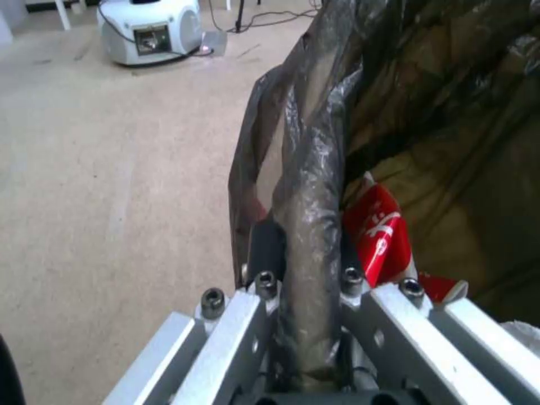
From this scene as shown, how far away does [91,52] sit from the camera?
1650mm

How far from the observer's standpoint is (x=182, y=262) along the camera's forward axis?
0.690 meters

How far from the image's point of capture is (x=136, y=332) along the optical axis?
581mm

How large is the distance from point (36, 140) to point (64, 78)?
0.505 m

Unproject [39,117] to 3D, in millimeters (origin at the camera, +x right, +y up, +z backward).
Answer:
(-989, 280, -1169)

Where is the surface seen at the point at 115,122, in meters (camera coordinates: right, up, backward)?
(-0.640, 0.255, -1.130)

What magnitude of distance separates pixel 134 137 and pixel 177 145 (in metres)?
0.185

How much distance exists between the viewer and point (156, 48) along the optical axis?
1481 millimetres

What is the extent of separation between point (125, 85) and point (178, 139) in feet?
1.773

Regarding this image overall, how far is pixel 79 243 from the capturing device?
0.734m

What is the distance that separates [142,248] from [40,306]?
0.229 m

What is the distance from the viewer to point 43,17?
2145 mm

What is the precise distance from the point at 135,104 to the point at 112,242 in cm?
66.0

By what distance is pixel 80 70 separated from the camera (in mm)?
1480

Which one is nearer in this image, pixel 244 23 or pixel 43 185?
pixel 43 185

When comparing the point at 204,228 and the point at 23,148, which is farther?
the point at 23,148

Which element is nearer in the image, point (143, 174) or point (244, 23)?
point (143, 174)

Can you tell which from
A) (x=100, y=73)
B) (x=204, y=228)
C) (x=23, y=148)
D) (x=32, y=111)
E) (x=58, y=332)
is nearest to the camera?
(x=58, y=332)

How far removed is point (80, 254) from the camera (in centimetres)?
70.9

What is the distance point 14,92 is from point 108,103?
20.68 inches

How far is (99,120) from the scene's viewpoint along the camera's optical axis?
1.139 m

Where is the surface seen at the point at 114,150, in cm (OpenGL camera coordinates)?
(-56.9, 14.9, -100.2)

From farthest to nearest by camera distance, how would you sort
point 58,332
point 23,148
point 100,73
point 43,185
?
point 100,73 > point 23,148 > point 43,185 > point 58,332
